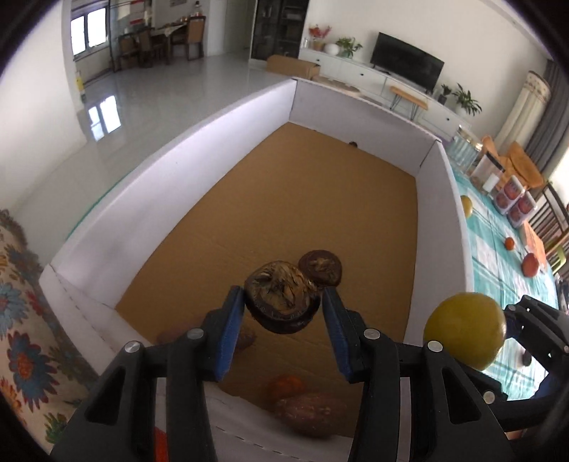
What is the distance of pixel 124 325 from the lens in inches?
6.27

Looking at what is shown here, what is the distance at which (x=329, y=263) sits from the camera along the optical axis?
0.21 m

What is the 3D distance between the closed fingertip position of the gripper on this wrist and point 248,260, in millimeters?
102

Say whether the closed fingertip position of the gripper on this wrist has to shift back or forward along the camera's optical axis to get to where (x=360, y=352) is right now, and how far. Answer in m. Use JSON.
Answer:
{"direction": "back", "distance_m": 0.062}

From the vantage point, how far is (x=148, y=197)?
0.569 feet

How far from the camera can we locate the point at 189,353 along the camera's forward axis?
64 millimetres

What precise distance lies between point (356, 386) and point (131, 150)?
178.9 cm

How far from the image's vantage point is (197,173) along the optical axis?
23.2 cm

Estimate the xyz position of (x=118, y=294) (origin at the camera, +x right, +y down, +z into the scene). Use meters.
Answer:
(-0.167, 0.061, 0.173)

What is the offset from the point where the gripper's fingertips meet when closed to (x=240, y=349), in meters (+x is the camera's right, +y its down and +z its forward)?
(-0.036, 0.065, 0.040)

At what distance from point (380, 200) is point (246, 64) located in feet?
11.65

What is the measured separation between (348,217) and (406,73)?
286.0 centimetres

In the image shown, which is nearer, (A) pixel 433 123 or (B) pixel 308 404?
(B) pixel 308 404

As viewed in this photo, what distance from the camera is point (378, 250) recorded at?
0.847 ft

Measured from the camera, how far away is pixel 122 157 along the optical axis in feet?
3.96

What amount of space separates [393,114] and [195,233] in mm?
373

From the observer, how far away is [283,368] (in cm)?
17.0

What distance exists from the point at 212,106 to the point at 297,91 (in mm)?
1724

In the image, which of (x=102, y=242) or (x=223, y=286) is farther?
(x=223, y=286)

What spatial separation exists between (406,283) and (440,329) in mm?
179

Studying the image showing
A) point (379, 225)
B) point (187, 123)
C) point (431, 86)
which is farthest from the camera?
point (431, 86)

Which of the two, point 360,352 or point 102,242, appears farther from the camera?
point 102,242

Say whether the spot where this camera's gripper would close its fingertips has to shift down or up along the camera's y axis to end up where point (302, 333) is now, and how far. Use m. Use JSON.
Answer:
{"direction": "down", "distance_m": 0.057}

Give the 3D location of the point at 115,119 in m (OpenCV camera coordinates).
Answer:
(-1.652, -1.141, 1.476)

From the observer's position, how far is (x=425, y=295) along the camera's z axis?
0.643 feet

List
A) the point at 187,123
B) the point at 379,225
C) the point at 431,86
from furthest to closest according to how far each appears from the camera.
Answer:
1. the point at 431,86
2. the point at 187,123
3. the point at 379,225

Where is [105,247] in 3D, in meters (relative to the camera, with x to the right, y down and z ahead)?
(-0.148, 0.010, 0.141)
